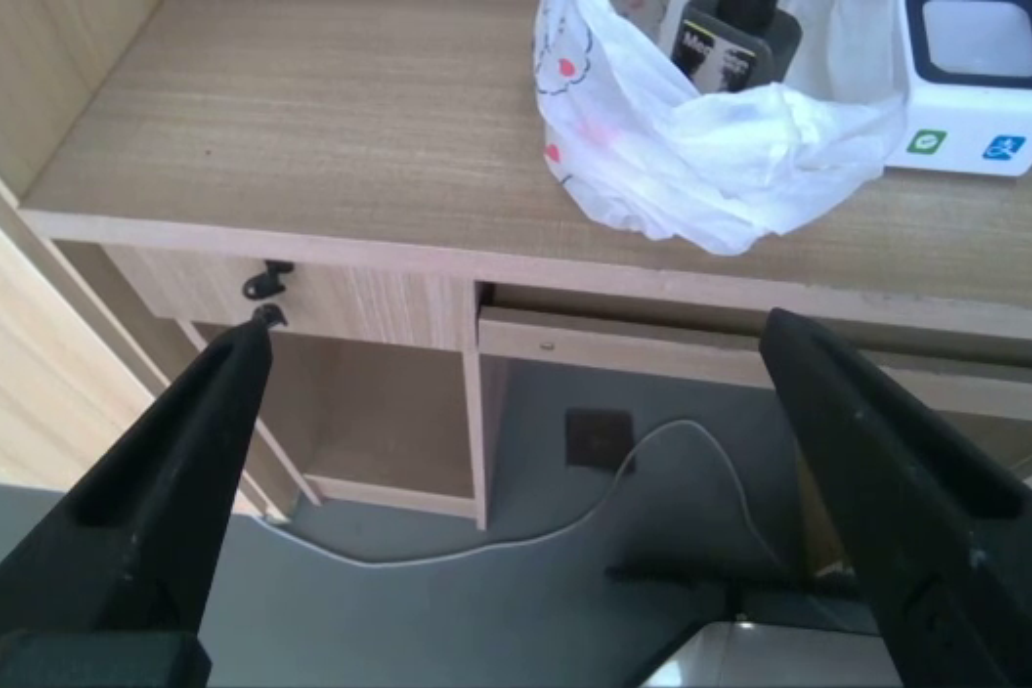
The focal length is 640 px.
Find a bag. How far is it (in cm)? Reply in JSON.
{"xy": [720, 169], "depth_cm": 29.4}
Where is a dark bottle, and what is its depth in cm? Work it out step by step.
Position in the image: (737, 40)
Edges: (675, 46), (796, 46)
Size in pixels = 796 - 675 = 121 px
True size ≈ 6.7 cm
Depth = focal length × true size / size in pixels = 640 × 6.7 / 121 = 35.4 cm
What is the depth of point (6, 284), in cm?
50.8
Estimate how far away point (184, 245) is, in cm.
44.7
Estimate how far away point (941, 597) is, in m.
0.081
